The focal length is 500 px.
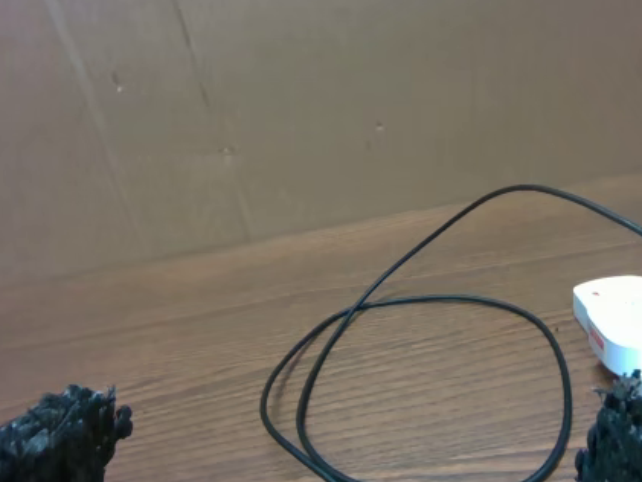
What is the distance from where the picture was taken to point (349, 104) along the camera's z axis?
23.10 inches

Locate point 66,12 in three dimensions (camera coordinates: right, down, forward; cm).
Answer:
(-28.4, -25.6, 56.9)

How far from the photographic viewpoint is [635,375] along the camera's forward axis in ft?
0.899

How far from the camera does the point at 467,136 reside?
59.2 cm

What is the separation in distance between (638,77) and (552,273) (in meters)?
0.296

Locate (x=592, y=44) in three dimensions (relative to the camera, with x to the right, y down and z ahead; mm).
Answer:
(310, -224, 536)

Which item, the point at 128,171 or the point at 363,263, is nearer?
the point at 363,263

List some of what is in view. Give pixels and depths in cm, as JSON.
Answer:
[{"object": "brown cardboard wall", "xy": [334, 83], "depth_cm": 57.8}]

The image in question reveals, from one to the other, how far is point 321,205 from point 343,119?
114 millimetres

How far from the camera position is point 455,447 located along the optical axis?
301 millimetres

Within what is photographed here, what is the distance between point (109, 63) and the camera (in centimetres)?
58.8

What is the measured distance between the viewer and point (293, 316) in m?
0.478

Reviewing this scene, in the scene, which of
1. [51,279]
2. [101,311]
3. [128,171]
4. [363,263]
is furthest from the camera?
[51,279]

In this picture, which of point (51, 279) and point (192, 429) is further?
point (51, 279)

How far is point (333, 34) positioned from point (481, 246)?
0.288m

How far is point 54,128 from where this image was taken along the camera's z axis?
0.627 meters

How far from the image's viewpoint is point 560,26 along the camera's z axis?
1.739 ft

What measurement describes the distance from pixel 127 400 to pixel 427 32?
478mm
